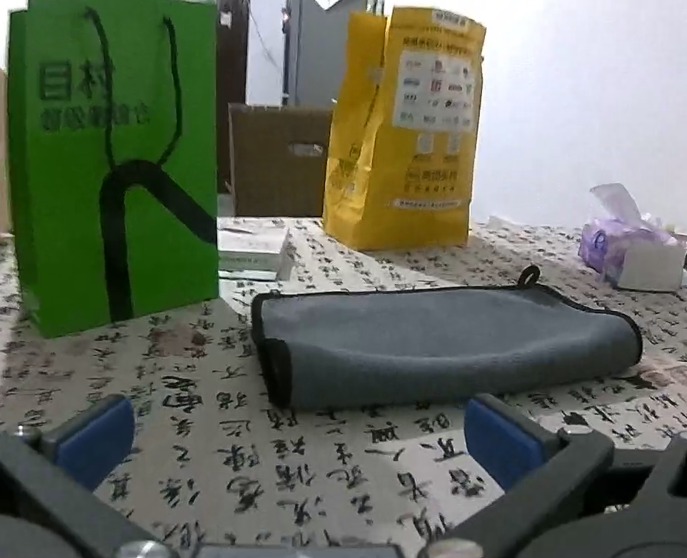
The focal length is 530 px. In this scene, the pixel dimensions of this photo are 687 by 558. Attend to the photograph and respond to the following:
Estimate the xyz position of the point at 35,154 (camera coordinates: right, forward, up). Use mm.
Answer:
(-226, 340, 92)

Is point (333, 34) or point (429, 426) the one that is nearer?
point (429, 426)

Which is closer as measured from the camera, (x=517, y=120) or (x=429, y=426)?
(x=429, y=426)

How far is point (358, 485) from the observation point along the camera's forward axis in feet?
0.855

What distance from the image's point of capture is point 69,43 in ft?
1.092

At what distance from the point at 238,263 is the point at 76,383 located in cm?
26.5

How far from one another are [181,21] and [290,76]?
3.017 m

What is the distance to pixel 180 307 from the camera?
463mm

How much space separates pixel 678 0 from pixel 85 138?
1.163 metres

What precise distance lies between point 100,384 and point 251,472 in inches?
5.23

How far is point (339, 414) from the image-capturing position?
1.064 feet

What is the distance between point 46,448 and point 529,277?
54.5cm

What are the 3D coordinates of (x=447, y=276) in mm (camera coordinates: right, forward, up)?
(119, 605, 3)

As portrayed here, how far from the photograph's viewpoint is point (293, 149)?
134.4 cm

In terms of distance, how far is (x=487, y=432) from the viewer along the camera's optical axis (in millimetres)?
130

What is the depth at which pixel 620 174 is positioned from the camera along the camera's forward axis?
115.7 cm

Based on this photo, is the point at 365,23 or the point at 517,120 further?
the point at 517,120

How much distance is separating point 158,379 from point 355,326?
0.157 m

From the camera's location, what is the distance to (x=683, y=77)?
905 millimetres

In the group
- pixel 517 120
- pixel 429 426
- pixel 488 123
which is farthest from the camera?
pixel 488 123

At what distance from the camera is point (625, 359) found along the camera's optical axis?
38.1 cm

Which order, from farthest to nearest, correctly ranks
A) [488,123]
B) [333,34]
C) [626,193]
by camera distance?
[333,34], [488,123], [626,193]

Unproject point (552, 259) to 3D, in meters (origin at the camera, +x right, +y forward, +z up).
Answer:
(0.294, 0.711, 0.026)
